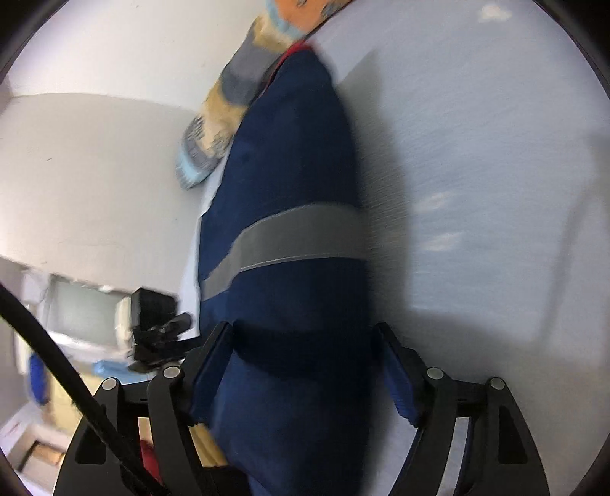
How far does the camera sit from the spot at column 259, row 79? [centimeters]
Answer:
46.5
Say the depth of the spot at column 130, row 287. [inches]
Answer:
33.7
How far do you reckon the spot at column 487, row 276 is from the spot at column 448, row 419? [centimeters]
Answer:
5.5
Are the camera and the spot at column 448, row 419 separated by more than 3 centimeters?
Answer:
Yes
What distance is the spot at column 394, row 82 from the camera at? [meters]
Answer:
0.127
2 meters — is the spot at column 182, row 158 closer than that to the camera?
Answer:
Yes
